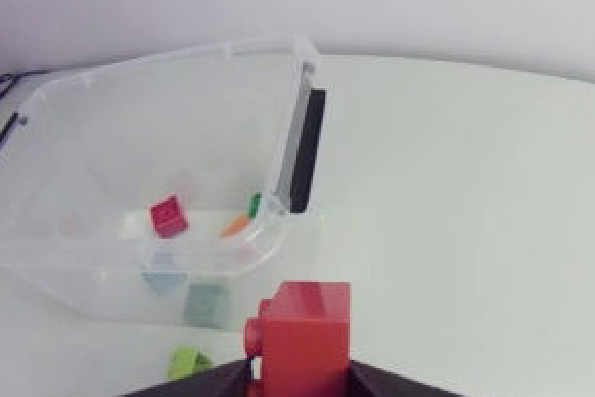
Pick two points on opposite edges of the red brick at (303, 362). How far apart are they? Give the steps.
Physical span ≈ 1.9 cm
Endpoints: (260, 362), (348, 362)
Span in pixels = 348 − 260 = 88 px
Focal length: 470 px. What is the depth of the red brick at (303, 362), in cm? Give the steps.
Distance = focal length × physical span ÷ span in pixels = 470 × 1.9 ÷ 88 = 10.1 cm
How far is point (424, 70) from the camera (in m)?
0.527
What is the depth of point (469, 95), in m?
0.490
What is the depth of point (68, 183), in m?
0.421
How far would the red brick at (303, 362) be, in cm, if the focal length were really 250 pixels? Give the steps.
Distance = focal length × physical span ÷ span in pixels = 250 × 1.9 ÷ 88 = 5.4 cm
